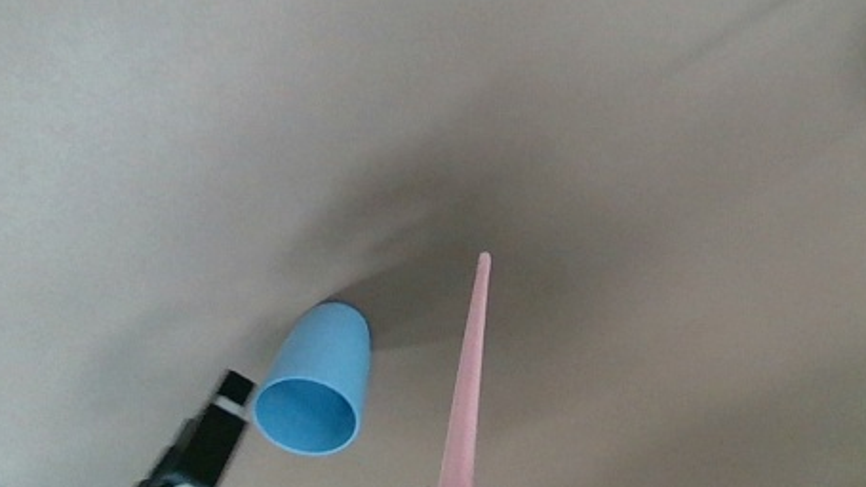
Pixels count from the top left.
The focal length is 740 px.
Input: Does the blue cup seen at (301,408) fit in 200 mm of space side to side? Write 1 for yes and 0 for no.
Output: 1
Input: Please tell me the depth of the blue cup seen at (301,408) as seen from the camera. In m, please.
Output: approx. 0.557 m
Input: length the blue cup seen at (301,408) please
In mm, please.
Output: approx. 121 mm
